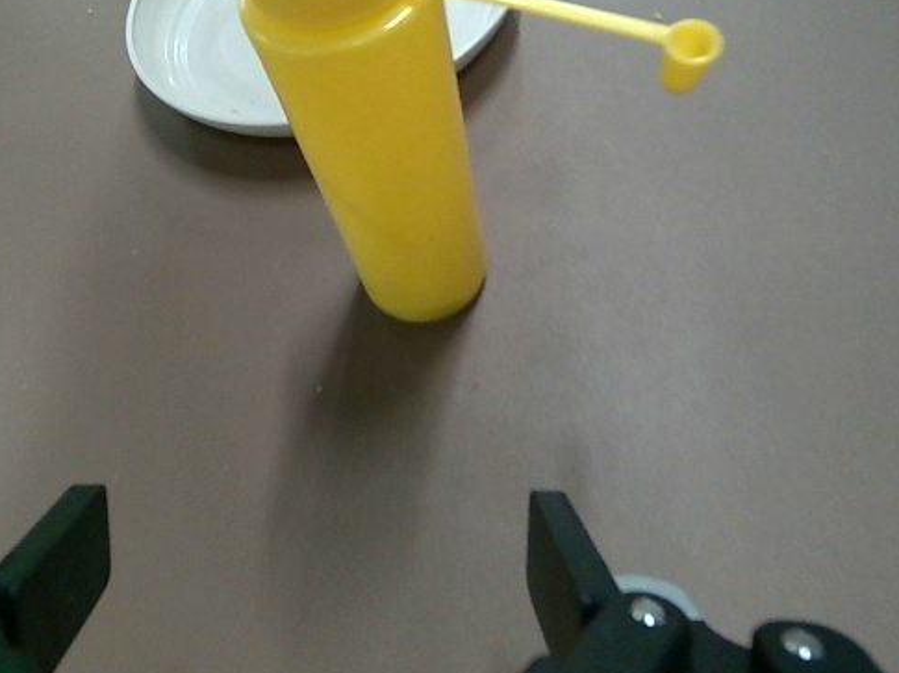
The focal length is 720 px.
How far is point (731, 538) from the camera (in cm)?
20.0
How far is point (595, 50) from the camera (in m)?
0.313
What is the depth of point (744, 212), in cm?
25.6
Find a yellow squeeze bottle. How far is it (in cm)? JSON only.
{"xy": [349, 38], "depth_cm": 14.9}
